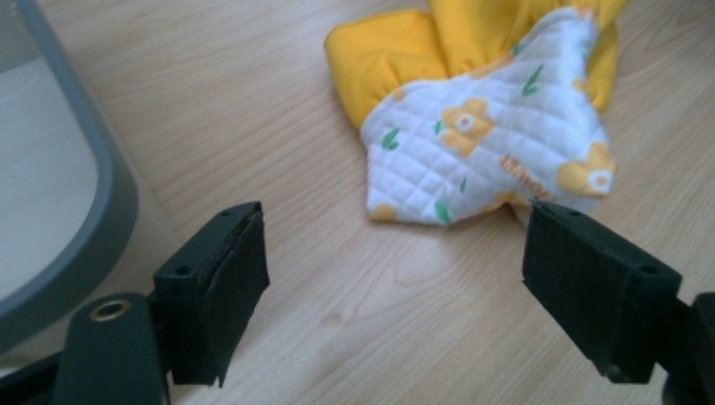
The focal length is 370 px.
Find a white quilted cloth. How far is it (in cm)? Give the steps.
Position in the image: (483, 142)
Edges: (362, 129), (592, 107)
Apparent span = sqrt((592 - 362)**2 + (129 - 107)**2) = 231 px
True span ~ 11.4 cm
Depth = focal length * true span / apparent span = 370 * 11.4 / 231 = 18.3 cm
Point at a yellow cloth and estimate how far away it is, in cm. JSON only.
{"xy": [398, 48], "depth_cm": 22.7}
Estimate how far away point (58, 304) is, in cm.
9.7
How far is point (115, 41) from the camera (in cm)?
28.4
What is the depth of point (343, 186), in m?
0.213
